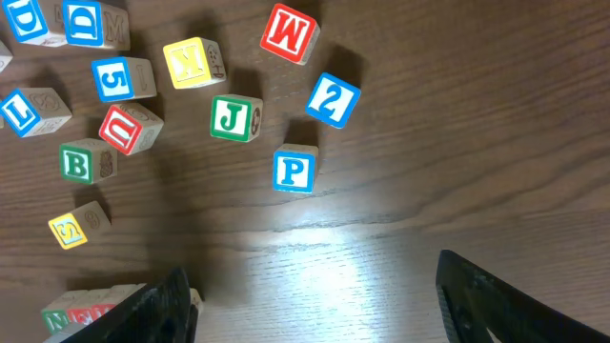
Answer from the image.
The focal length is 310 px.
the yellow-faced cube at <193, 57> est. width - 3.8 cm
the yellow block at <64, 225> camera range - 27.4 cm
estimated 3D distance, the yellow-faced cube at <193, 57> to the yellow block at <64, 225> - 19.7 cm
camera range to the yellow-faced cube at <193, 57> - 21.6 cm
